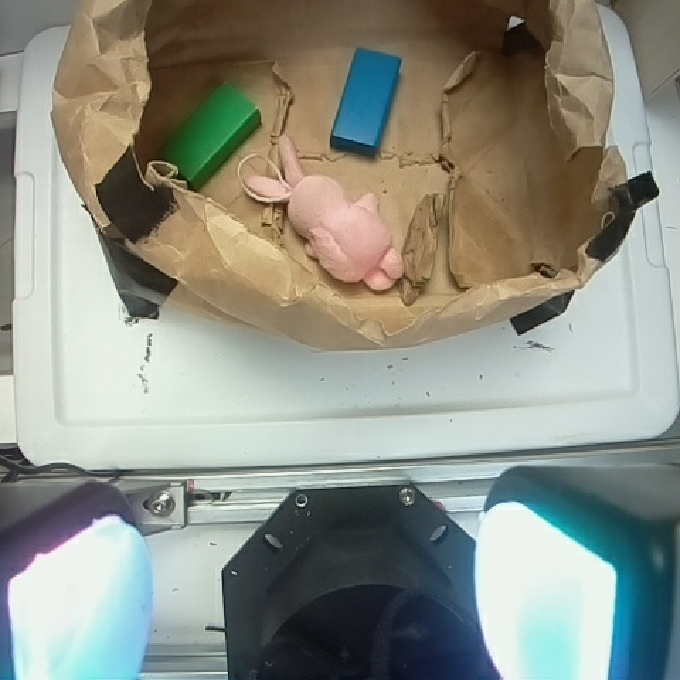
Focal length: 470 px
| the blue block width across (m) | 0.030 |
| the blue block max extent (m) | 0.065 |
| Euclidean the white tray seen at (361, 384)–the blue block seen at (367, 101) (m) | 0.172 |
